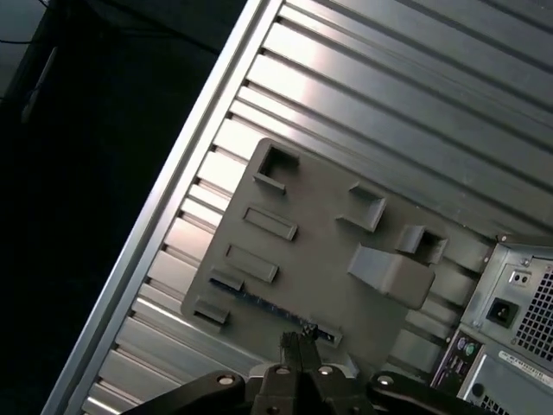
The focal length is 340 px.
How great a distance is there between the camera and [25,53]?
1.083 m

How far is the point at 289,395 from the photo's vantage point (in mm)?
98

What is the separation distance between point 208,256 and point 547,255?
1.036ft

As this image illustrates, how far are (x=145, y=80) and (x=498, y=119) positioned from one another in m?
1.120

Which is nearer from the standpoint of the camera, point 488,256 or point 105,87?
point 488,256

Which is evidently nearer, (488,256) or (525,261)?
(525,261)

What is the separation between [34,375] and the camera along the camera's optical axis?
1.154 meters

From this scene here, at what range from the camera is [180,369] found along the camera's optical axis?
36.2 centimetres

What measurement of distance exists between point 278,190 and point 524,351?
0.819 feet

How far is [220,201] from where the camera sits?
36.8 centimetres

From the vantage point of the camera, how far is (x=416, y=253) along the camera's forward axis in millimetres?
351

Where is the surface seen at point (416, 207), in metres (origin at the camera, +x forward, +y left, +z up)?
(0.360, -0.149, 0.005)

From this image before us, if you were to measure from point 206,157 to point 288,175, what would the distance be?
0.295ft

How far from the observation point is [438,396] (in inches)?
4.08

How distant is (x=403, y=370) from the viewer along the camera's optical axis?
0.358m

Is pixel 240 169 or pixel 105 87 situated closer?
pixel 240 169

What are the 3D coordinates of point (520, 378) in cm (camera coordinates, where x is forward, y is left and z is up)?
(25.4, -18.4, -12.4)

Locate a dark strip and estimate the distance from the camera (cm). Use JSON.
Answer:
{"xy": [260, 299], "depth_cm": 35.3}
